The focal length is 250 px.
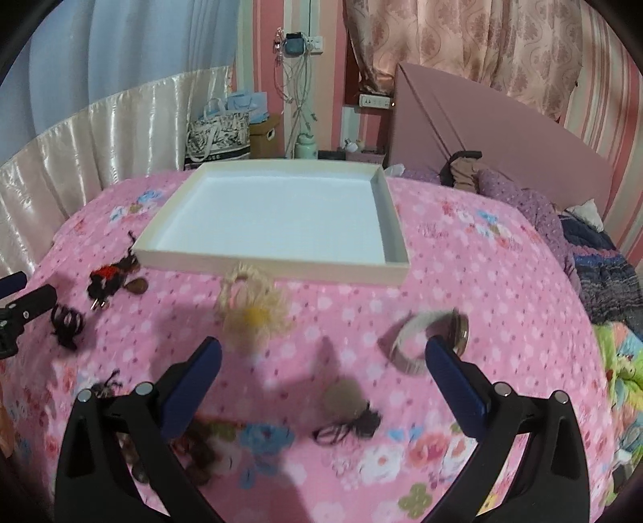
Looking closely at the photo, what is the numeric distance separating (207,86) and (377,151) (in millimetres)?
901

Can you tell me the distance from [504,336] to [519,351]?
2.6 cm

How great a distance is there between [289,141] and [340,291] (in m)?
1.16

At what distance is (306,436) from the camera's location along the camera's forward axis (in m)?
0.16

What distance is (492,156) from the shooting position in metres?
0.96

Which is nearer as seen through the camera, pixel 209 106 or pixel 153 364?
pixel 153 364

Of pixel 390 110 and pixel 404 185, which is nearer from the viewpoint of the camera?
pixel 404 185

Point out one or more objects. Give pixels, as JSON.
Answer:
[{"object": "watch", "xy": [422, 338]}, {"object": "cream flower hair tie", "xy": [251, 310]}, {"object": "black cord", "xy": [346, 419]}]

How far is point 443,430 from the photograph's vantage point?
15.3cm

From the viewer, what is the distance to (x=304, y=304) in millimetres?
245

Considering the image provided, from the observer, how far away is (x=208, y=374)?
8.8cm

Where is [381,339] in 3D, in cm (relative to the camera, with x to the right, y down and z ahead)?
(5.6, 7.0, 21.9)

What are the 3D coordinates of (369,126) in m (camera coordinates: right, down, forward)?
(0.239, -0.692, 1.096)

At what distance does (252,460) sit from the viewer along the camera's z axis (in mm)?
138

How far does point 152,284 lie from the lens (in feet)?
0.83

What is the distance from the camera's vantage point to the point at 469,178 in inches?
36.81

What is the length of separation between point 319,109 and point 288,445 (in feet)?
4.16

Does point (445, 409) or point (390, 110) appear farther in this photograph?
point (390, 110)
